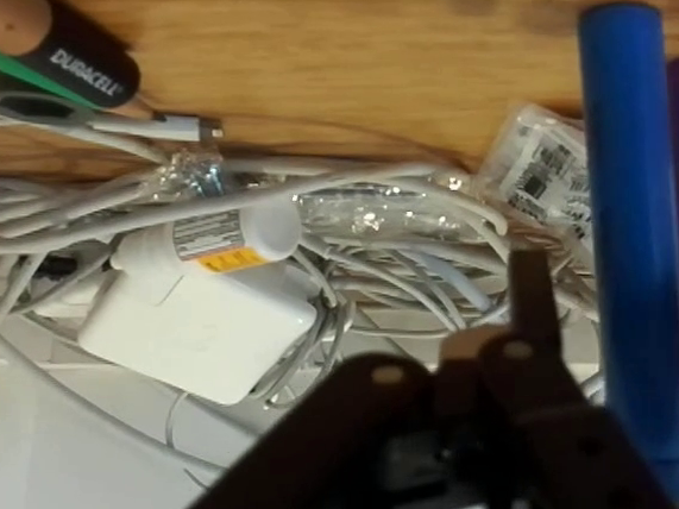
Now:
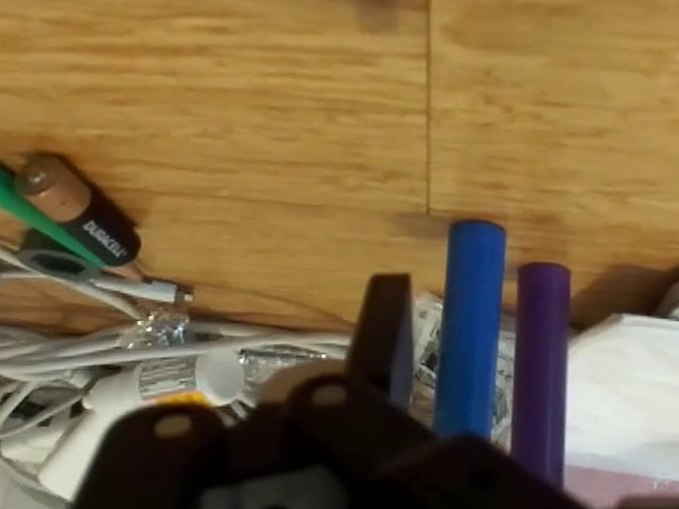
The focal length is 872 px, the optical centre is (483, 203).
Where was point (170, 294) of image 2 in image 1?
[193, 131]
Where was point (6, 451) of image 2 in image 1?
[40, 310]
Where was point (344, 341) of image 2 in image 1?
[421, 172]
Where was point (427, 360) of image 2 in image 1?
[527, 185]
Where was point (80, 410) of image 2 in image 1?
[110, 268]
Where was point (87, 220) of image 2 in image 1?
[54, 49]
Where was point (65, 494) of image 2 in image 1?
[112, 359]
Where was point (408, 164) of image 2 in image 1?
out of view
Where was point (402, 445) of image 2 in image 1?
on the gripper
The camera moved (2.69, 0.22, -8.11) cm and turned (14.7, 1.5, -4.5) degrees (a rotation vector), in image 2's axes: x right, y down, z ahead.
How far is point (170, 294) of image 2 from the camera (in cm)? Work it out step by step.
In image 1: (193, 131)
Lens distortion: small
Without the rotation = (193, 131) rotated by (-14.7, -1.5, 4.5) degrees = (162, 332)
Parallax in y = 332 - 294 = 38 px
Pixels from centre = 332 - 203 = 129 px
Depth = (focal length * move down - pixels from centre * move ahead) / parallax = (872 * 0.22 - 129 * (-8.11)) / 38 = (191.84 - (-1046.19)) / 38 = 1238.03 / 38 = 32.6 cm
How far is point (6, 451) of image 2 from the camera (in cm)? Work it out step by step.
In image 1: (40, 310)
Lens distortion: small
Without the rotation = (40, 310) rotated by (-14.7, -1.5, 4.5) degrees = (-35, 513)
Parallax in y = 513 - 451 = 62 px
Pixels from centre = 513 - 203 = 310 px
Depth = (focal length * move down - pixels from centre * move ahead) / parallax = (872 * 0.22 - 310 * (-8.11)) / 62 = (191.84 - (-2514.1)) / 62 = 2705.94 / 62 = 43.6 cm
